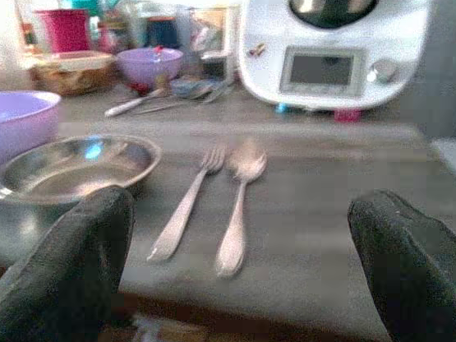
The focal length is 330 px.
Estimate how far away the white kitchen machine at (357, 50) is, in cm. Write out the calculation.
Physical span: about 27.7 cm
Edge pixels: (238, 50), (422, 50)
Span in pixels = 422 - 238 = 184 px
Depth = focal length * physical span / span in pixels = 330 * 27.7 / 184 = 49.7 cm
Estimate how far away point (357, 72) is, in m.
0.49
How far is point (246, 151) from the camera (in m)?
0.38
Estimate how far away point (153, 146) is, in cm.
32.0
